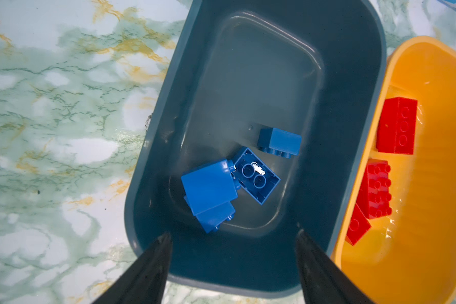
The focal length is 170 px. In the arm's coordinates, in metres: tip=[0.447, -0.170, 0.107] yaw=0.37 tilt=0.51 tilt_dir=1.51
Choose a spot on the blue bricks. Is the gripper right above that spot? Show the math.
Blue bricks: pixel (210, 190)
Where the gripper would land: (217, 208)
Offset right in the image ≈ -0.005 m
Offset up in the image ≈ 0.014 m
Image right, in the arm's axes = (cos(yaw), sin(yaw)) = (cos(0.37), sin(0.37)) = (0.932, 0.362)
Image up, in the arm's axes = (-sin(yaw), cos(yaw)) = (-0.362, 0.932)
Move = offset right · image right + offset up · image up = -0.005 · (0.932, 0.362) + 0.014 · (-0.362, 0.932) = (-0.010, 0.011) m
Target = tip + move = (0.447, -0.170) + (-0.010, 0.011) = (0.437, -0.159) m
Distance to move = √((-0.010)² + 0.011²) = 0.015 m
Lined up (within 0.02 m)? 0.015 < 0.02, so yes
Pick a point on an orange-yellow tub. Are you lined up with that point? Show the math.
Orange-yellow tub: pixel (413, 237)
Where the gripper would land: (217, 208)
Offset right in the image ≈ 0.252 m
Offset up in the image ≈ -0.066 m
Image right, in the arm's axes = (cos(yaw), sin(yaw)) = (cos(0.37), sin(0.37)) = (0.932, 0.362)
Image up, in the arm's axes = (-sin(yaw), cos(yaw)) = (-0.362, 0.932)
Move = offset right · image right + offset up · image up = 0.252 · (0.932, 0.362) + (-0.066) · (-0.362, 0.932) = (0.259, 0.030) m
Target = tip + move = (0.447, -0.170) + (0.259, 0.030) = (0.706, -0.140) m
Distance to move = √(0.259² + 0.030²) = 0.261 m
Lined up (within 0.02 m)? 0.261 ≥ 0.02, so no
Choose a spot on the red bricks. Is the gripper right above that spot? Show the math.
Red bricks: pixel (396, 125)
Where the gripper would land: (217, 208)
Offset right in the image ≈ 0.221 m
Offset up in the image ≈ 0.067 m
Image right, in the arm's axes = (cos(yaw), sin(yaw)) = (cos(0.37), sin(0.37)) = (0.932, 0.362)
Image up, in the arm's axes = (-sin(yaw), cos(yaw)) = (-0.362, 0.932)
Move = offset right · image right + offset up · image up = 0.221 · (0.932, 0.362) + 0.067 · (-0.362, 0.932) = (0.182, 0.142) m
Target = tip + move = (0.447, -0.170) + (0.182, 0.142) = (0.629, -0.028) m
Distance to move = √(0.182² + 0.142²) = 0.231 m
Lined up (within 0.02 m)? 0.231 ≥ 0.02, so no
